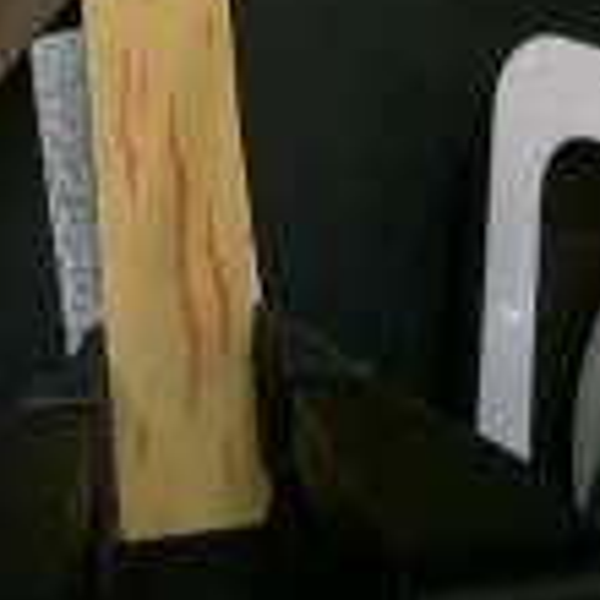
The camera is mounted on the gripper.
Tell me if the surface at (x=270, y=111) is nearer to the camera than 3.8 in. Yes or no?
No
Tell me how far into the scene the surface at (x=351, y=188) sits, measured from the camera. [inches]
9.3
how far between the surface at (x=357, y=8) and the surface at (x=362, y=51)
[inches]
0.4
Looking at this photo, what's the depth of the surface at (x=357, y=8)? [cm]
24.0
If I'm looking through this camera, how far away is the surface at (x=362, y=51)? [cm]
23.9
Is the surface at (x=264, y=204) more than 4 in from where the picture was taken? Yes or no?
Yes
